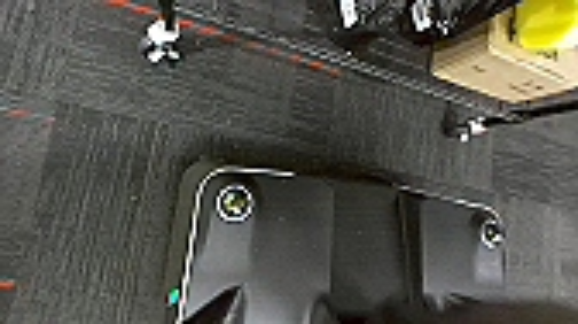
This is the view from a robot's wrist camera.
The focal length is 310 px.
What's the distance to the point at (304, 118) from the camera position? I need it in cm. Round it. Number only.
Answer:
81
Check: the cardboard box at (500, 53) nearer than 30 cm to camera? Return a boolean.
Answer:
false
Which lies at the greater depth: the point at (455, 170) or the point at (225, 260)?
Answer:
point at (455, 170)
what is distance of the point at (455, 143) to the camera
I need it in cm. Round it. Number only.
Answer:
100
From the camera's point of view, is the point at (321, 146) or the point at (146, 81) farther away?
Answer:
point at (321, 146)
